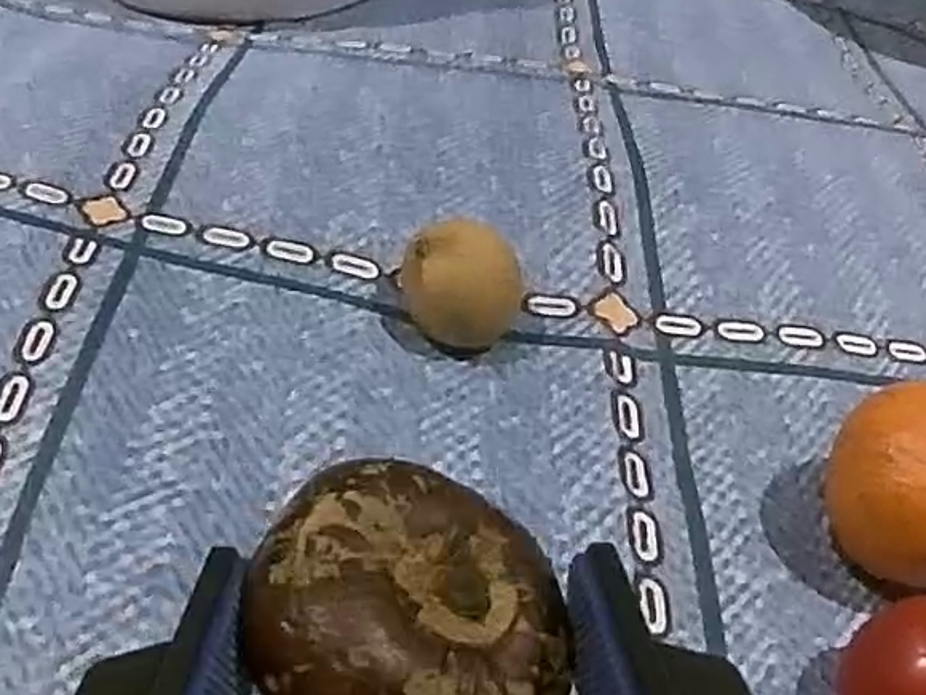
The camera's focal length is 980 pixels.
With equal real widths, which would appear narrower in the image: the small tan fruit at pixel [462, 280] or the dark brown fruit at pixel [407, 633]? The small tan fruit.
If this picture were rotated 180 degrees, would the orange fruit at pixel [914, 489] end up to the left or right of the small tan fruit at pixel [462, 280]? Left.
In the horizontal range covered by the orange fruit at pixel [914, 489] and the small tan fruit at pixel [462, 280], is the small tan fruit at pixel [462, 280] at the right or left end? Left.
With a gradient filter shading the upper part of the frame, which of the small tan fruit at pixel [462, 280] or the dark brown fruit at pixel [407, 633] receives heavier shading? The small tan fruit.
